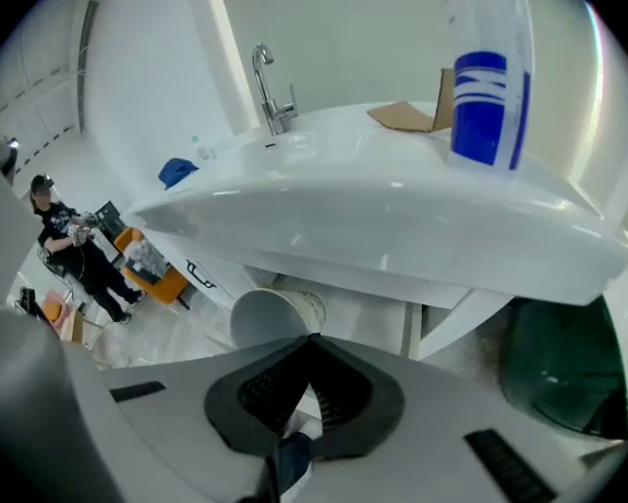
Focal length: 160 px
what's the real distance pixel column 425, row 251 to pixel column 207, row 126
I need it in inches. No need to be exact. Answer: roughly 36 inches
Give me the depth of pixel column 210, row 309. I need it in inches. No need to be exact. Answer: roughly 39 inches
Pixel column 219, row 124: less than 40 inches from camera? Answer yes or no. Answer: yes
